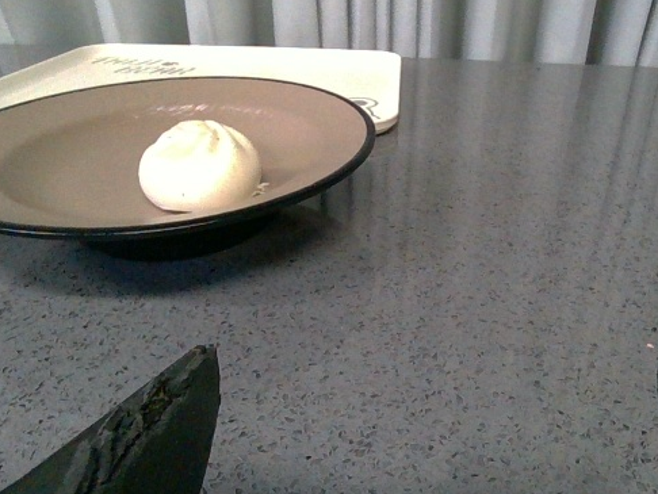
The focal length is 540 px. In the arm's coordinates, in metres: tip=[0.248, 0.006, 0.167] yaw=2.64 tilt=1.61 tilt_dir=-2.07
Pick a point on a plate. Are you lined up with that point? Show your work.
Plate: pixel (46, 167)
Spot straight below the gripper: below the picture
Error right in the picture ~ -0.196 m
Error up in the picture ~ 0.201 m
Picture right, in the arm's axes = (cos(yaw), sin(yaw)) = (cos(2.64), sin(2.64)) = (-0.877, 0.481)
Picture up, in the arm's axes = (-sin(yaw), cos(yaw)) = (-0.481, -0.877)
Move = error right * picture right + error up * picture up = -0.196 * (-0.877, 0.481) + 0.201 * (-0.481, -0.877) = (0.075, -0.271) m
Goal = tip + move = (0.248, 0.006) + (0.075, -0.271) = (0.323, -0.265) m
Distance to move = sqrt(0.075**2 + (-0.271)**2) = 0.281 m
Lined up (within 0.02 m)? 0.281 >= 0.02, so no
